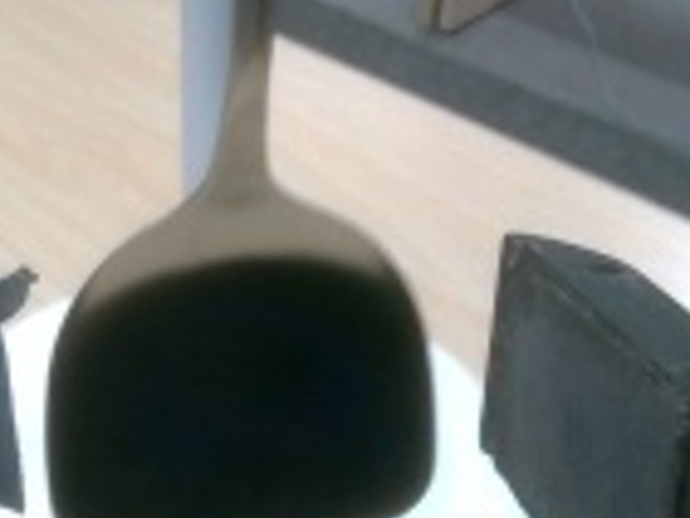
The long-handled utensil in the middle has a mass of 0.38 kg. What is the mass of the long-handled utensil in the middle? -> Its mass is 0.38 kg.
What depth would a depth sensor at the camera report for the spot at (491,266), in cm? -> 47.4 cm.
From this vantage point, how far off is the spoon at (242,398), in cm? -> 20.4 cm.
What's the distance to the spot at (413,124) from the camera position, in cm? -> 55.4 cm.
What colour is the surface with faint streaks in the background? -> It is a light beige or pale wood colour.
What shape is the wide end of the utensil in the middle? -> Broad with rounded corners
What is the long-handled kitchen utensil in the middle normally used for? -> It is normally used for turning, stirring or serving food.
